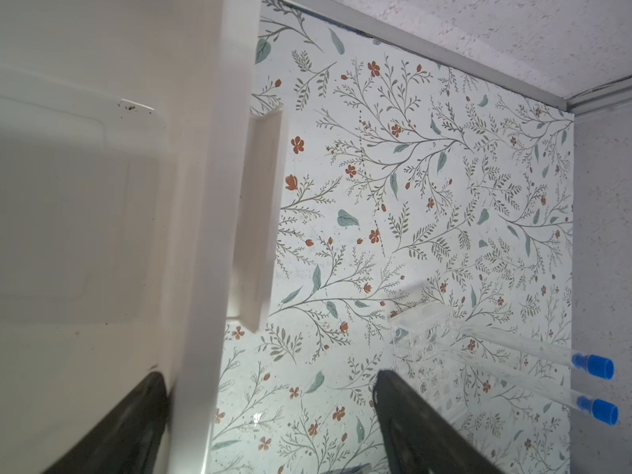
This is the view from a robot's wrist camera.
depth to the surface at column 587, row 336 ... 24.3 in.
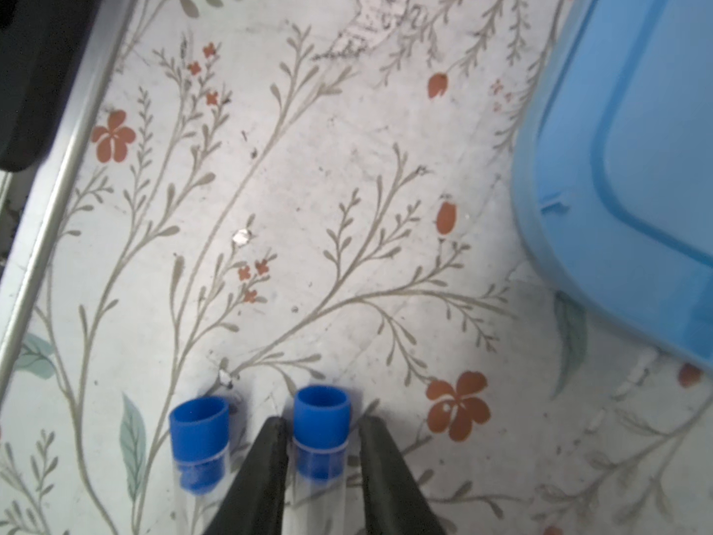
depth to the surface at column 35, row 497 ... 3.9 in.
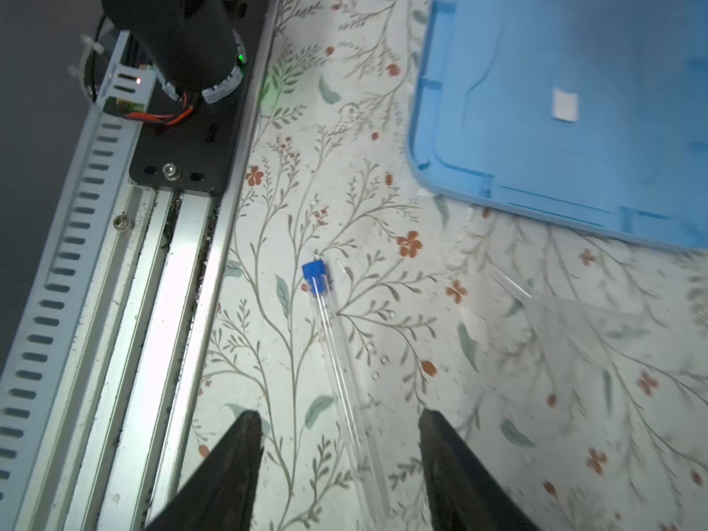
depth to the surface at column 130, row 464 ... 7.4 in.
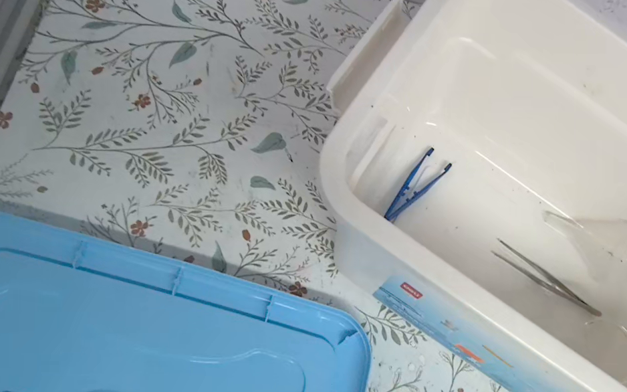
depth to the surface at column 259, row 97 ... 18.1 in.
